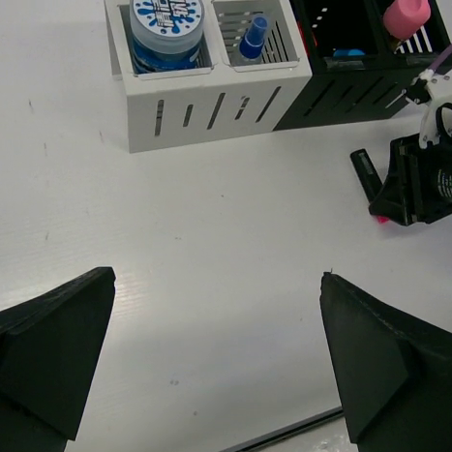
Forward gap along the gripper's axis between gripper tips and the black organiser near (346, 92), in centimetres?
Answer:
The black organiser near (346, 92): 33.0 cm.
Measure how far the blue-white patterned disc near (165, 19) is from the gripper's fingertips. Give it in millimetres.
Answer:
About 264 mm.
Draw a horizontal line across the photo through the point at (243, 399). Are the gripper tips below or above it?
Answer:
The gripper tips appear above the point at (243, 399) in the photo.
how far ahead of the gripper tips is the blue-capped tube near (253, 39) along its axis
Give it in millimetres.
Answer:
About 299 mm, forward only.
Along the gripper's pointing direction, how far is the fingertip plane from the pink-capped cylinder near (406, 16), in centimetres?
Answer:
36.5 cm more.
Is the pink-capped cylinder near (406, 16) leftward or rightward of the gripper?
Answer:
Confirmed: right.
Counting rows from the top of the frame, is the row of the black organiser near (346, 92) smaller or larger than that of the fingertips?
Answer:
The row number is smaller for the black organiser near (346, 92).
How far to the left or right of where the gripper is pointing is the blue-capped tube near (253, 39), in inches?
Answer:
From here, 1.0 in to the right.
